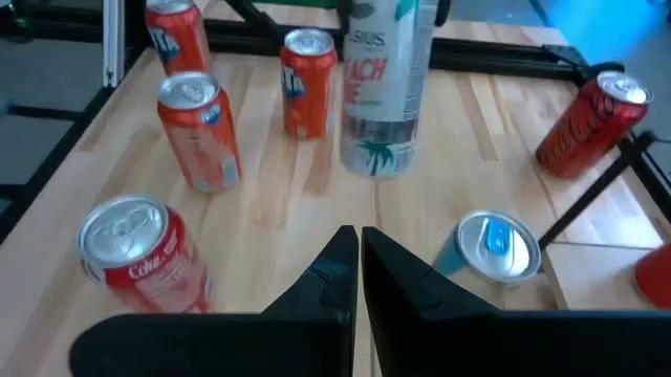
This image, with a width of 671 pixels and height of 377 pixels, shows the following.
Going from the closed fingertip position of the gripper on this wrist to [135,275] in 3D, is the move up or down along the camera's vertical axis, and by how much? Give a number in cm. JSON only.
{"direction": "down", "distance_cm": 3.6}

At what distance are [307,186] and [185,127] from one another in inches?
5.92

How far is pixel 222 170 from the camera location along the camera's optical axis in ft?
1.18

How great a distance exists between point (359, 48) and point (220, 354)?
0.20m

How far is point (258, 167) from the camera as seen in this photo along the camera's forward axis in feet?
1.36

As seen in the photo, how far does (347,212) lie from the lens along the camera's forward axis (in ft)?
1.25

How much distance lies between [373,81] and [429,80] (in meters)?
0.39

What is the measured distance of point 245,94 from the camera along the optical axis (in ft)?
1.65

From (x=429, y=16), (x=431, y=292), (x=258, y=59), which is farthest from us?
(x=258, y=59)

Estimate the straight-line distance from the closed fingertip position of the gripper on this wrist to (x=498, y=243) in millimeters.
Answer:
139

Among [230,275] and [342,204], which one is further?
[342,204]

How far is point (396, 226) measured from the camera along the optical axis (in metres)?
0.37

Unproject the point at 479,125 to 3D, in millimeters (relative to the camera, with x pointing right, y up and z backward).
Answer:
(211, 90, -490)

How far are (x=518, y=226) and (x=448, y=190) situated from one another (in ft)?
0.62

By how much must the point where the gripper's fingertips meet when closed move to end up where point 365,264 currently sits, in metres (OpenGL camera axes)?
(-0.002, -0.003, 0.014)

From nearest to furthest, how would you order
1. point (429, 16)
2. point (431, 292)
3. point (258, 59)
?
point (431, 292) → point (429, 16) → point (258, 59)

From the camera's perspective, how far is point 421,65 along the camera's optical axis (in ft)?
0.69

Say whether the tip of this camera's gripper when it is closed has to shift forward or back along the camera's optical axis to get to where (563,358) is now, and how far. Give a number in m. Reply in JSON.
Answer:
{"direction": "back", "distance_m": 0.074}

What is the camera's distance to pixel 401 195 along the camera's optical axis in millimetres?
400

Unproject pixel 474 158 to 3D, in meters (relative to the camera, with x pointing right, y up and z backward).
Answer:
(0.185, 0.038, -0.447)

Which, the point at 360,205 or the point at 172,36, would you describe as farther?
the point at 172,36

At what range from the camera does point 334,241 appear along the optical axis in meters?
0.09

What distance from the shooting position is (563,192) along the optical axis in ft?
1.38

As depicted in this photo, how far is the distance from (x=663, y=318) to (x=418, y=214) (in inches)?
14.06

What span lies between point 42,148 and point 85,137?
58mm

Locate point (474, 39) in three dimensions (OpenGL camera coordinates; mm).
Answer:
(272, 288, -654)
